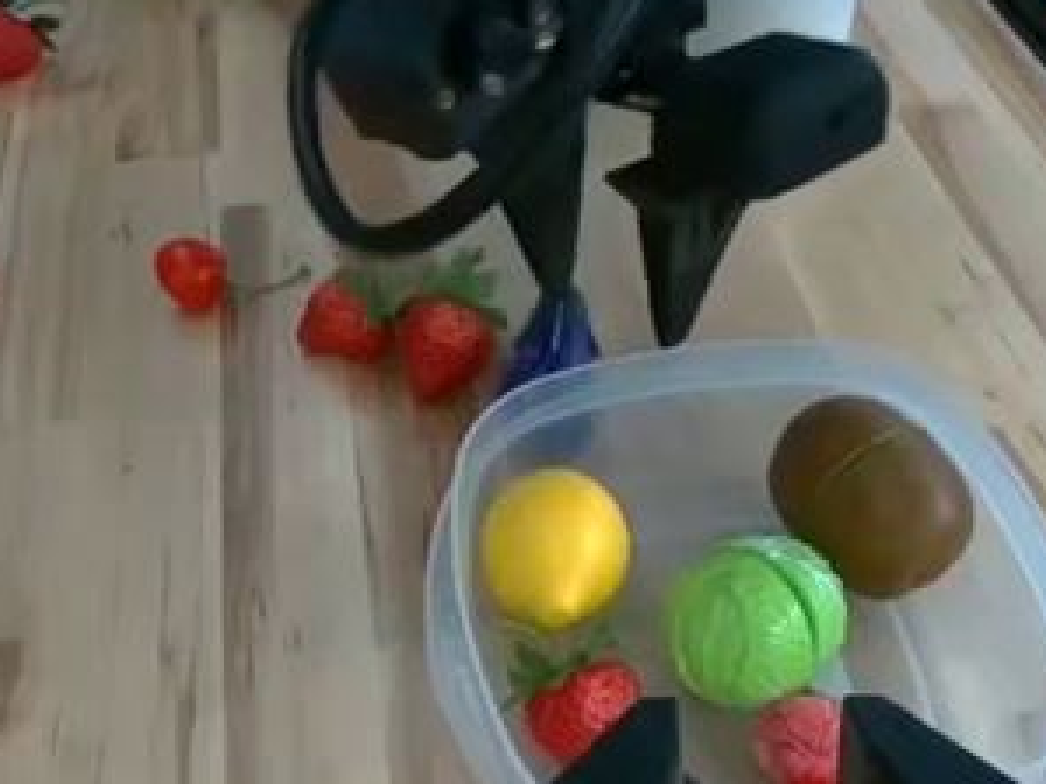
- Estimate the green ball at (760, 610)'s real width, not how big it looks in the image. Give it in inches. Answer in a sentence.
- My estimate is 1.9 in.
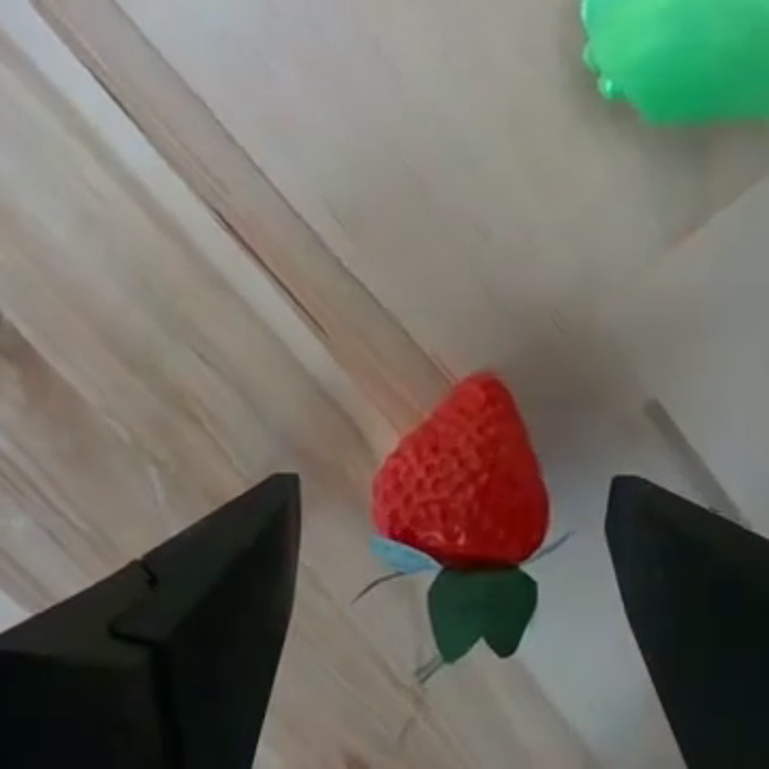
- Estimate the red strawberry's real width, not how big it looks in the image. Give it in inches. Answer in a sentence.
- My estimate is 1.1 in.
